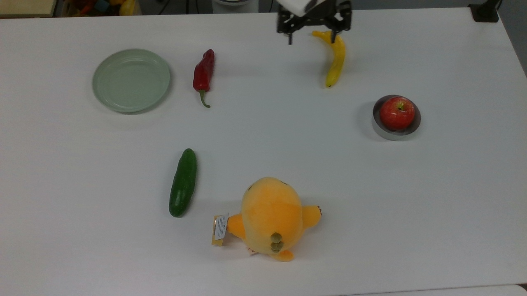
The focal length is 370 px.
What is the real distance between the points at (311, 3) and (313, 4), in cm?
1.1
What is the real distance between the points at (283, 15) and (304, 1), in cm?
11.6
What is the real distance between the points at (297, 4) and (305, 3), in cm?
1.4
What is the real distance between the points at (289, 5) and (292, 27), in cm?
13.5
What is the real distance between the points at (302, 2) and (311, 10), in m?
0.08
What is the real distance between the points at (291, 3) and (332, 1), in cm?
9.4
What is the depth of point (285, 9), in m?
0.72
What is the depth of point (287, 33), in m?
0.77
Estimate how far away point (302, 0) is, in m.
0.61
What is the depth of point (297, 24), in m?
0.74
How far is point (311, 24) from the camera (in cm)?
75.0
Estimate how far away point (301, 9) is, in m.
0.61
